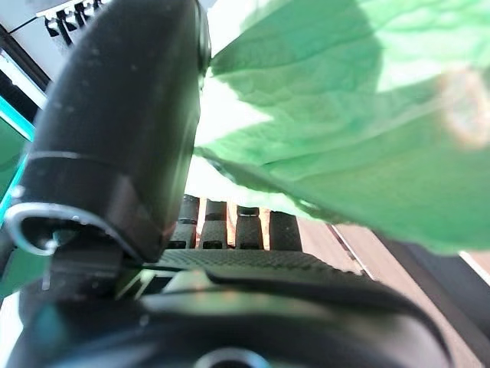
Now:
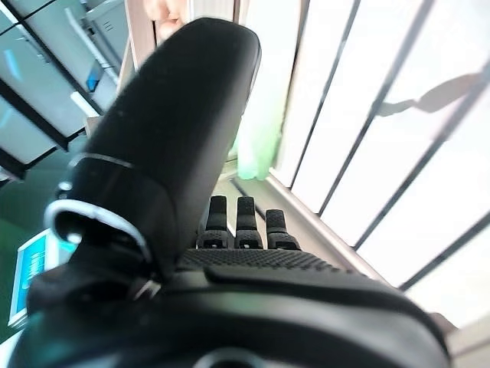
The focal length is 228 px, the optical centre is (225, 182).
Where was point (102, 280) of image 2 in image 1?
on the gripper
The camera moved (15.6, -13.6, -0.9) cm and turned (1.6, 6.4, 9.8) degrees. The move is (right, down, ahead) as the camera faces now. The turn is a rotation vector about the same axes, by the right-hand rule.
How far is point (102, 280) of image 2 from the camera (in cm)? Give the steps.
In image 1: it moves with the camera, so can't triangulate
Depth ≈ 4.9 cm
